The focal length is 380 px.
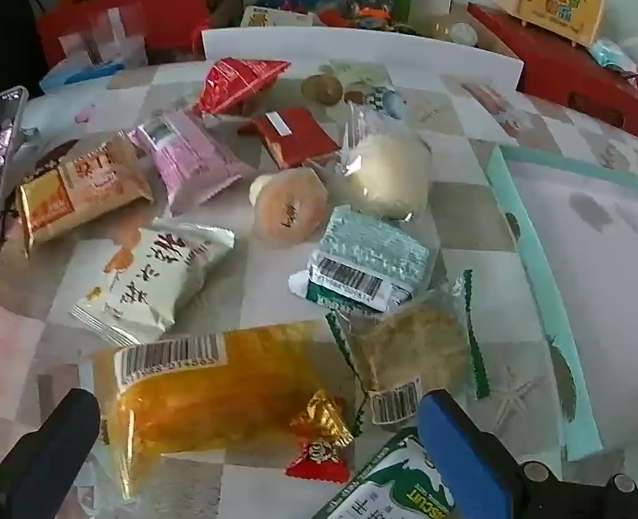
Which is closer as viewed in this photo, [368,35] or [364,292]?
[364,292]

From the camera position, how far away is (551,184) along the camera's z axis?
28.8 cm

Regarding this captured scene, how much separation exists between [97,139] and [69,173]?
0.341 ft

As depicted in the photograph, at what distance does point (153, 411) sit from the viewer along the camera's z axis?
0.395 ft

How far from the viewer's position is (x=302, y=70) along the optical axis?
35.0 cm

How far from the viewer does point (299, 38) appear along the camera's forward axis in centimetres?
38.2

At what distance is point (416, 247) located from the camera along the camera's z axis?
0.200m

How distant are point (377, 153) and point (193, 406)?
175 mm

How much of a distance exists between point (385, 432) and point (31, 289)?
22.8cm

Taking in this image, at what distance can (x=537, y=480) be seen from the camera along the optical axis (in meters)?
0.064

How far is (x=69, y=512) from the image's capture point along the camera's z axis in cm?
12.2

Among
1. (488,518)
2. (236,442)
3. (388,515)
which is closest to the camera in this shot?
(488,518)

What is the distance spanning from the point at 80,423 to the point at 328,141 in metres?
0.227

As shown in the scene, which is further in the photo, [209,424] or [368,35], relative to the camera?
[368,35]

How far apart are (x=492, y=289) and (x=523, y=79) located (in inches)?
16.19

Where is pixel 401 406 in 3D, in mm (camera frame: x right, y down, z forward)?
(39, 65, 157)

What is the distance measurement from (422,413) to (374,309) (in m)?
0.081

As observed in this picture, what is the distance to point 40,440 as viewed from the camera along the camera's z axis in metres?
0.062

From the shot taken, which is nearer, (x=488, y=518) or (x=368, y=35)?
(x=488, y=518)

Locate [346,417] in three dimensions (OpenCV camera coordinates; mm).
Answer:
(15, 74, 167)

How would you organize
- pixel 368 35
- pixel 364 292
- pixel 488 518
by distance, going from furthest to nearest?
pixel 368 35
pixel 364 292
pixel 488 518

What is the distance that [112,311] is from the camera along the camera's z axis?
0.181 meters

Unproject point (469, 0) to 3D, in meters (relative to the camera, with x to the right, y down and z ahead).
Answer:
(0.320, -0.508, 0.566)
